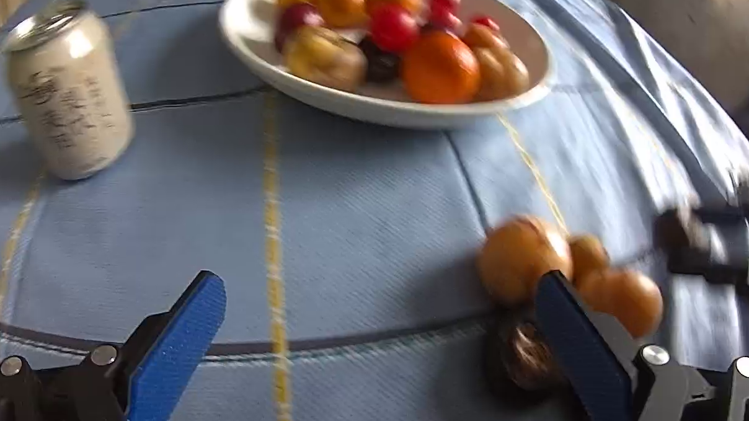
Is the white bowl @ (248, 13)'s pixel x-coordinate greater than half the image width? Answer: no
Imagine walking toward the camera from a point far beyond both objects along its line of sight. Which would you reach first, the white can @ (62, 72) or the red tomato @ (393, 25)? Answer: the red tomato
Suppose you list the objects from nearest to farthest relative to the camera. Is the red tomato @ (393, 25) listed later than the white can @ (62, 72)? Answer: yes
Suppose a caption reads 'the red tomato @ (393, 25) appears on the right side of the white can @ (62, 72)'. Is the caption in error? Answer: no
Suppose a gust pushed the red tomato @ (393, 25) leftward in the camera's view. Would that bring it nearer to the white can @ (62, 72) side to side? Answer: yes
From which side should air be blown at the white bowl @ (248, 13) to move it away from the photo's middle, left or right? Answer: right
